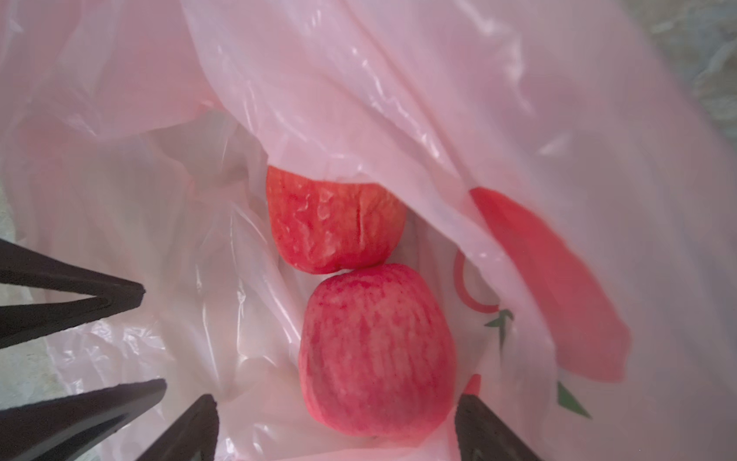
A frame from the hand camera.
farther target (pixel (294, 251), pixel (14, 356)) = pixel (14, 356)
more remote of pixel (375, 429) and pixel (286, 375) = pixel (286, 375)
depth gap pixel (610, 1) vs pixel (83, 316) (meters) = 0.04
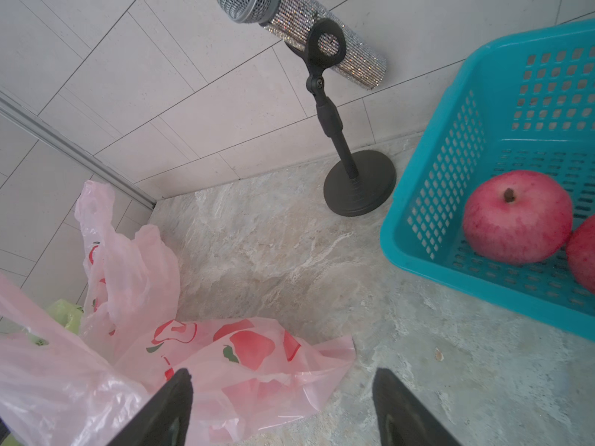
farther target (pixel (51, 251), pixel (333, 34)) = pixel (51, 251)
more remote of pixel (211, 190) and pixel (259, 180) = pixel (211, 190)
depth gap pixel (491, 15) vs pixel (452, 366) (meters) = 0.05
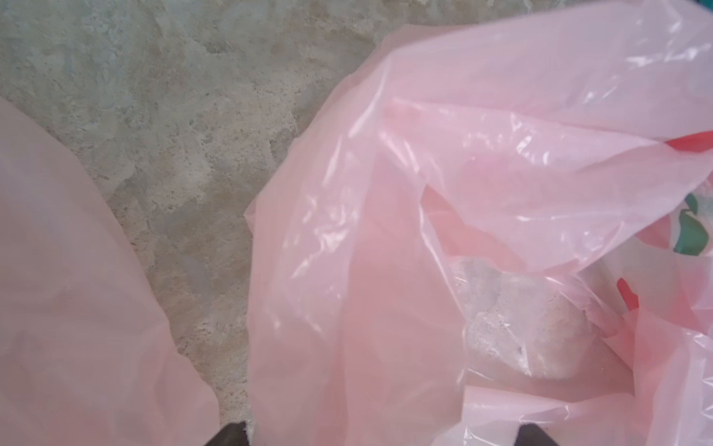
farther target (pixel (275, 8), pixel (80, 158)) = pixel (275, 8)
